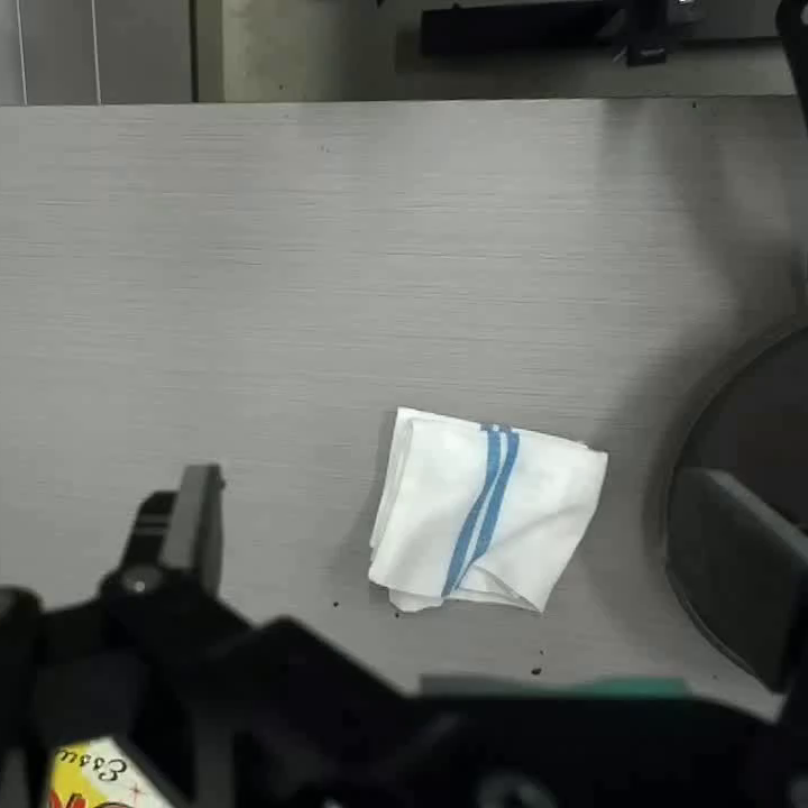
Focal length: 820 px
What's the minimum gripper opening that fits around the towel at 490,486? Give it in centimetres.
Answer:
16cm, roughly.
